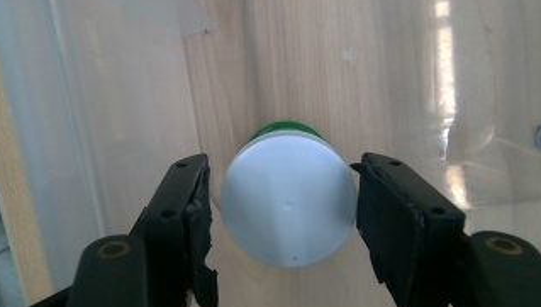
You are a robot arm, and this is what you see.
Judging by eye, the small white bottle at [289, 202] is 3.6in from the camera.
The box at [105, 80] sits 6.2in from the camera.
Of the point at [475, 223] and the point at [262, 209], the one in front from the camera's view is the point at [262, 209].
Measured from the camera, the point at [262, 250] is 3.7in away.
Measured from the camera, the point at [178, 124] is 6.3in away.
Straight-line distance, the small white bottle at [289, 202] to the point at [231, 114]: 3.0in.
